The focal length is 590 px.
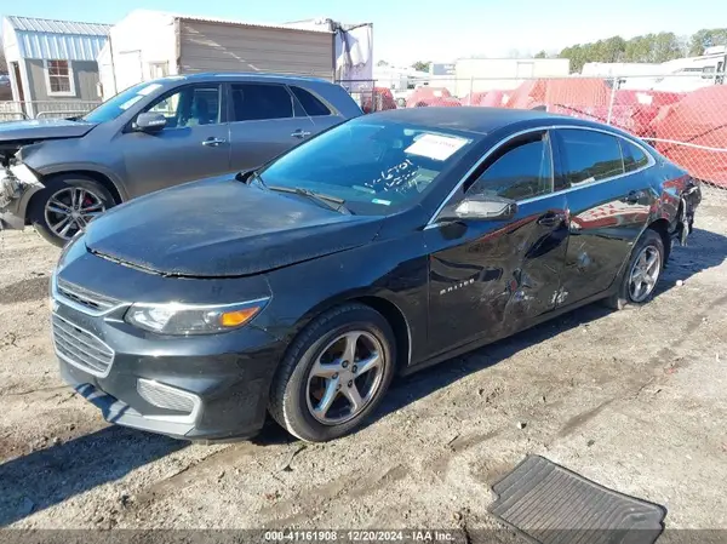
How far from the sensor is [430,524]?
8.51 feet

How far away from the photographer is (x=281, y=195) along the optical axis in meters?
3.64

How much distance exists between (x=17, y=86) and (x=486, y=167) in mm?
26266

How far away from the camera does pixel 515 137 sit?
3.79 m

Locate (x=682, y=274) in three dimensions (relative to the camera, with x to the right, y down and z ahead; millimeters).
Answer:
(3354, 25, 6223)

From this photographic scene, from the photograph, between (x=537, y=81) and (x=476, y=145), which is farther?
(x=537, y=81)

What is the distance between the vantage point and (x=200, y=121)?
21.8 feet

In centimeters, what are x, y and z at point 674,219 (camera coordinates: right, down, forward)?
(274, -46, 523)

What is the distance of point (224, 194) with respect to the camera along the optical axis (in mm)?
3717

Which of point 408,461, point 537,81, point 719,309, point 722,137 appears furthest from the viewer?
point 537,81

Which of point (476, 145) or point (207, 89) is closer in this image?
point (476, 145)

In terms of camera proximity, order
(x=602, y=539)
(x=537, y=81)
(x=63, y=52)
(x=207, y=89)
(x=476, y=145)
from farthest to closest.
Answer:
(x=63, y=52)
(x=537, y=81)
(x=207, y=89)
(x=476, y=145)
(x=602, y=539)

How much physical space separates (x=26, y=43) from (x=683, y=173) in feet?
78.9

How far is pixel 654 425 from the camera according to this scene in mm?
3414

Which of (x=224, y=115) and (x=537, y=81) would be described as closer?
(x=224, y=115)

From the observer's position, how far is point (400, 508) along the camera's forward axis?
8.79ft

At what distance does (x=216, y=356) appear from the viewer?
2.58m

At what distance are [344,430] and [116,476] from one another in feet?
3.69

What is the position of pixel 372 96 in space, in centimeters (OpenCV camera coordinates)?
(24, -469, 1582)

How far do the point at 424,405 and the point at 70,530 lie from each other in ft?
6.30

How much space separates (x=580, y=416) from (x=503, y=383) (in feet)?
1.70

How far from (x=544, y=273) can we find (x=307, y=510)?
2.24m

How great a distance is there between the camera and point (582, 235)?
4.19 meters
